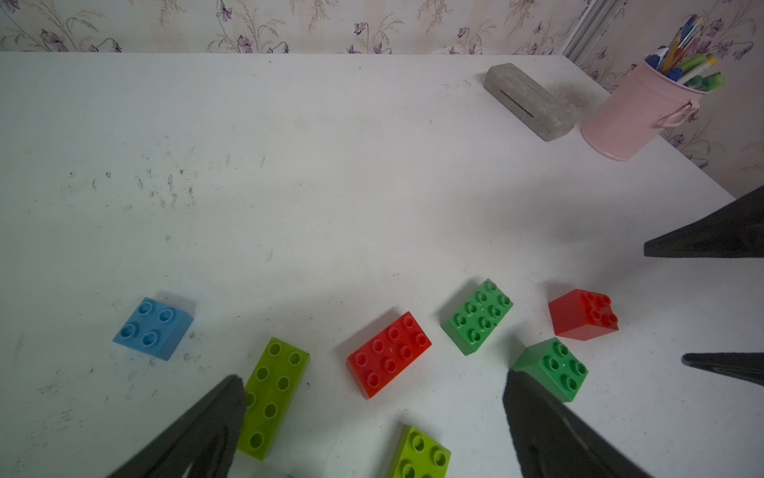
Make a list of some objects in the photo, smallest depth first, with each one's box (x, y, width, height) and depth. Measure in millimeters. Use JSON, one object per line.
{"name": "lime green toy brick", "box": [237, 337, 73, 123], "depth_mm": 182}
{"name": "blue toy brick", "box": [113, 298, 80, 62], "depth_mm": 190}
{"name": "green toy brick", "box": [512, 338, 76, 64], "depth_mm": 204}
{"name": "red toy brick", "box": [346, 312, 85, 88], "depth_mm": 206}
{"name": "green toy brick", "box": [442, 279, 71, 76], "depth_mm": 234}
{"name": "red toy brick", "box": [549, 289, 70, 52], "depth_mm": 247}
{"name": "pink metal bucket", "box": [581, 61, 124, 100], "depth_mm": 389}
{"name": "gray rectangular block", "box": [484, 63, 92, 78], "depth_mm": 425}

